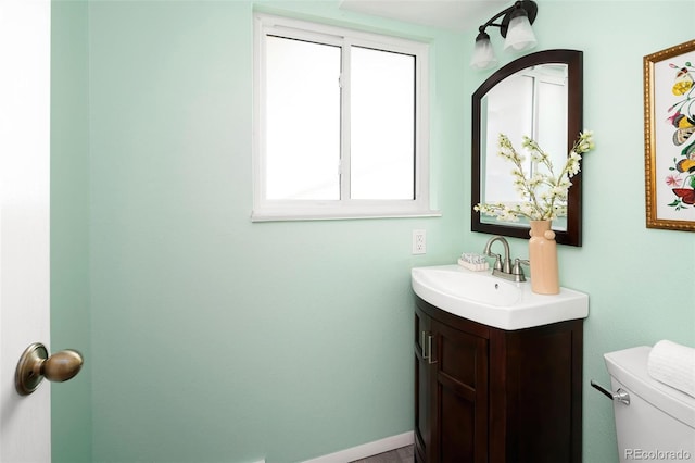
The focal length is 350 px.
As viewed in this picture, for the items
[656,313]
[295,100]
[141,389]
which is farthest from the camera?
[295,100]

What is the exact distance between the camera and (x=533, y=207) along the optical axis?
53.2 inches

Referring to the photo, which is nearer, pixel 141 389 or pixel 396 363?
pixel 141 389

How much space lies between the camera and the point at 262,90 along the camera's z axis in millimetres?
1581

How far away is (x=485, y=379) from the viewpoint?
1.18 m

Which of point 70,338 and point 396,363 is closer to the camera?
point 70,338

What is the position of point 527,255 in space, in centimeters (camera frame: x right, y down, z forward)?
(81, 11, 157)

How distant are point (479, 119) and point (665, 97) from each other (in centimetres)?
79

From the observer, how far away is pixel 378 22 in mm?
1690

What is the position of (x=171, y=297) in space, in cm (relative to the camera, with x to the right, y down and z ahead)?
(-71, 26, 141)

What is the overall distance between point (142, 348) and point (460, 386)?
1231 millimetres

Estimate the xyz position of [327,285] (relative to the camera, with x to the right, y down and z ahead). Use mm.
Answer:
(-95, 254, 1652)

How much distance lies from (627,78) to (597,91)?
3.8 inches

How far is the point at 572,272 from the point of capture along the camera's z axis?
4.43 feet

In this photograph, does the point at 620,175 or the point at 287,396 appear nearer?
the point at 620,175

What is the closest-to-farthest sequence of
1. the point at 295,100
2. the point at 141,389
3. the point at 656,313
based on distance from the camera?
1. the point at 656,313
2. the point at 141,389
3. the point at 295,100

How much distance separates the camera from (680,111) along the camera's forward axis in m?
1.00

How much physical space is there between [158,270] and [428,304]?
110 cm

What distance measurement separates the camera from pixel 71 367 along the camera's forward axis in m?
0.49

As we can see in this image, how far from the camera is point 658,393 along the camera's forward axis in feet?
2.92

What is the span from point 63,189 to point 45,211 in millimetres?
699

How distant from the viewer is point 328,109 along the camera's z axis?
1730 millimetres

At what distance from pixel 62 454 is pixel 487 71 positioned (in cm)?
228
